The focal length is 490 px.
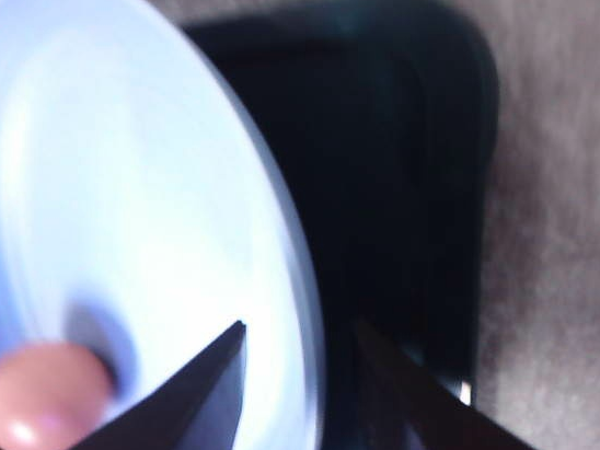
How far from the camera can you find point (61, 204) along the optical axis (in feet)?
0.664

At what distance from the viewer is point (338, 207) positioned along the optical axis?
0.131 meters

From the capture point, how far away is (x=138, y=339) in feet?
0.635

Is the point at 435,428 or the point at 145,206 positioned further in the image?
the point at 145,206

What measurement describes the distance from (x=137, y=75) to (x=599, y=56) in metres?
0.123

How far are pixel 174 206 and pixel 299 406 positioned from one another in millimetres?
74

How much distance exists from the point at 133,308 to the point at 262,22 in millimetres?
118

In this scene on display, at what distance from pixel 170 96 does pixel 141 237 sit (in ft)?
0.179

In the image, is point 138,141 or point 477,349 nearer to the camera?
point 477,349

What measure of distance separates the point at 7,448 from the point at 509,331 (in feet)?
0.605

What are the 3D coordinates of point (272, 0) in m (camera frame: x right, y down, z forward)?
(-0.007, -0.060, 0.132)

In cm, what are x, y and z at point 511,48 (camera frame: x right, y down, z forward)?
(4.3, -3.6, 10.2)

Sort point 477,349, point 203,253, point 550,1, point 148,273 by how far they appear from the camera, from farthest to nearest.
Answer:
1. point 148,273
2. point 203,253
3. point 477,349
4. point 550,1

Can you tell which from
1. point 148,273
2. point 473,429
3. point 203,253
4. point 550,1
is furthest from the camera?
point 148,273

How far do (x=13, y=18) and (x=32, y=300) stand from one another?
129 mm

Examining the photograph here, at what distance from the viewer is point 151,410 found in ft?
0.263

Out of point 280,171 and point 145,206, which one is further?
point 145,206

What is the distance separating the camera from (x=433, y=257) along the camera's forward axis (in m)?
0.119

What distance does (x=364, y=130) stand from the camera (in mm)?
122

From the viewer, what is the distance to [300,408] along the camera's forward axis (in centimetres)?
14.2

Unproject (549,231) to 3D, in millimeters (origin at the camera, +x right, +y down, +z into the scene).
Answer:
(53, 1, 106)

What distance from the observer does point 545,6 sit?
9.7cm

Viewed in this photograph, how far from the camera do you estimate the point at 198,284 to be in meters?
0.164
